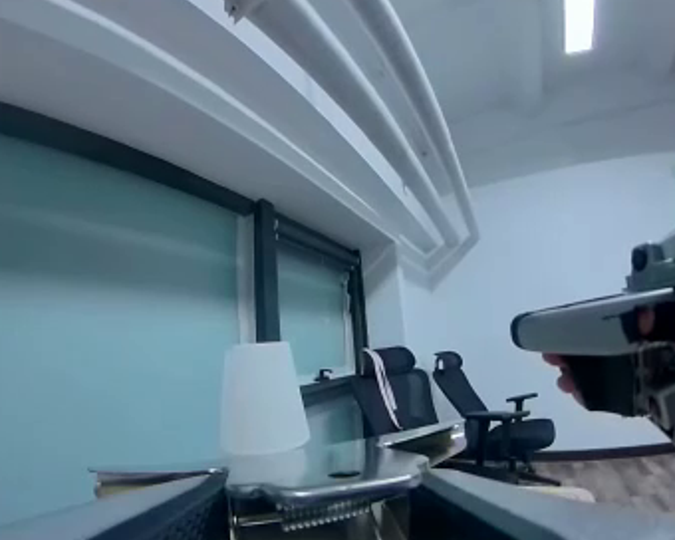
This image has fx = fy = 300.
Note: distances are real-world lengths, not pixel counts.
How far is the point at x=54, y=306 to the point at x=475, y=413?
About 67 inches.
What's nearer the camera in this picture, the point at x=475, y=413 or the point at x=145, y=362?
The point at x=145, y=362.
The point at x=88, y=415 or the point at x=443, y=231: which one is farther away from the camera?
The point at x=443, y=231.
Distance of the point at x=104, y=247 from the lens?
About 29 inches.
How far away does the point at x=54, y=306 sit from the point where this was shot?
About 23 inches.
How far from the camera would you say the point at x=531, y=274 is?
About 85 inches.
